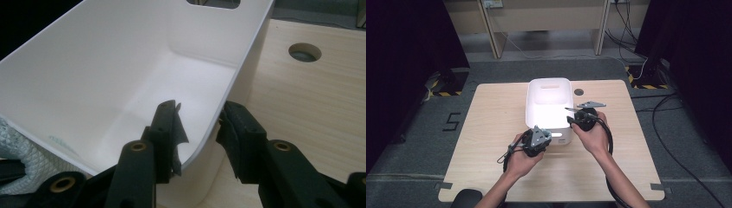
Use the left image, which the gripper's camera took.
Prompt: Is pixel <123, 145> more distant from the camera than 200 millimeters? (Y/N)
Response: Y

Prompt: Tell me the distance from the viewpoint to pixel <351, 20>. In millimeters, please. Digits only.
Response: 1153

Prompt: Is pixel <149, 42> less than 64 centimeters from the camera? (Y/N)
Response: Y

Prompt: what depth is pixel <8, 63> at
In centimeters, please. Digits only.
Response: 17.0

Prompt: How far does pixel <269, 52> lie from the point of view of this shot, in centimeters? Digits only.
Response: 31.9

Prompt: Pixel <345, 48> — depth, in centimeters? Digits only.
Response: 30.1

